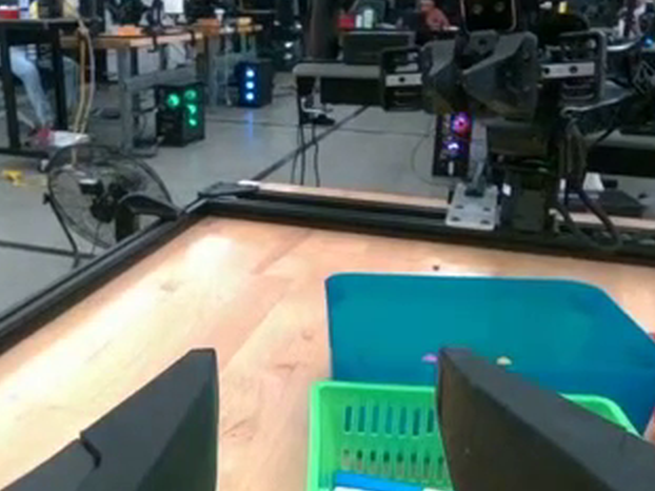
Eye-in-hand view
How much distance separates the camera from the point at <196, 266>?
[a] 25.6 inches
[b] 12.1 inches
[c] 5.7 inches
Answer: [a] 25.6 inches
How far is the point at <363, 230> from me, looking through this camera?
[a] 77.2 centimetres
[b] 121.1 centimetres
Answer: [a] 77.2 centimetres
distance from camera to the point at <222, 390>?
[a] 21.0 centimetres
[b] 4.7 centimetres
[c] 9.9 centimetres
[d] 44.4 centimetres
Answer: [d] 44.4 centimetres
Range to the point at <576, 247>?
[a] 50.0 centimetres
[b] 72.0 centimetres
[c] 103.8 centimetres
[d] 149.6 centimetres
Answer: [b] 72.0 centimetres
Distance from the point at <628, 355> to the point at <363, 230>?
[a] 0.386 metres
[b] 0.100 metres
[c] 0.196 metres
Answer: [a] 0.386 metres
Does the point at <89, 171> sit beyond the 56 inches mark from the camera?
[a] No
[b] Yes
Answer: [b] Yes
